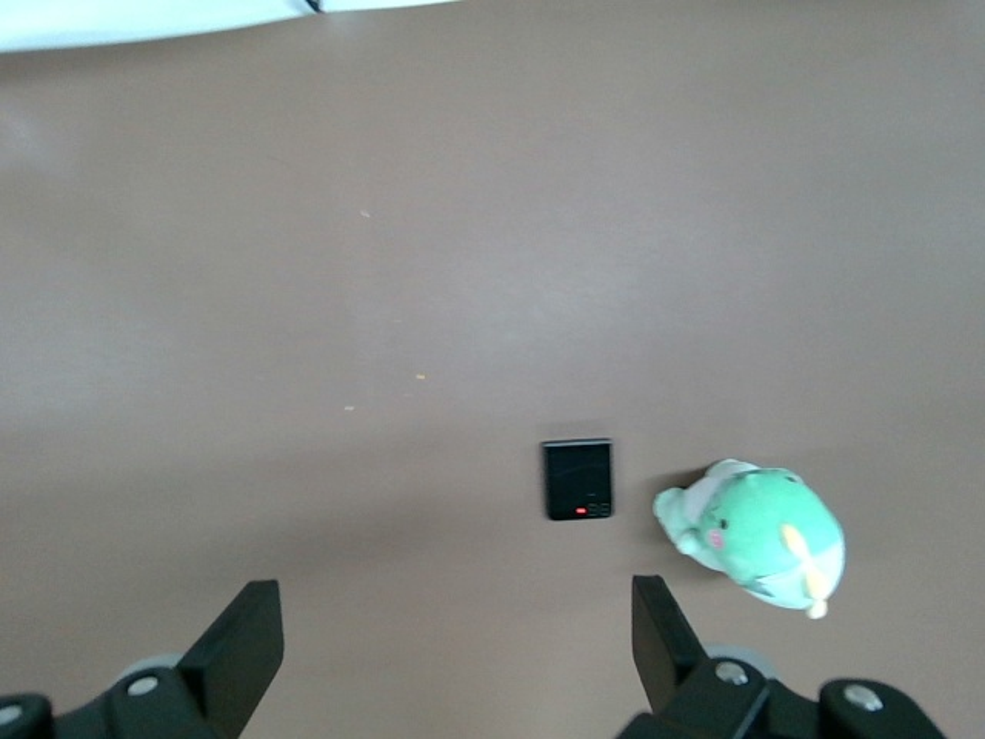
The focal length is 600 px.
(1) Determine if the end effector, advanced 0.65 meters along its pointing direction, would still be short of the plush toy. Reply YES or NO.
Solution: NO
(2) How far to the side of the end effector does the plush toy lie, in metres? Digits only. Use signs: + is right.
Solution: 0.214
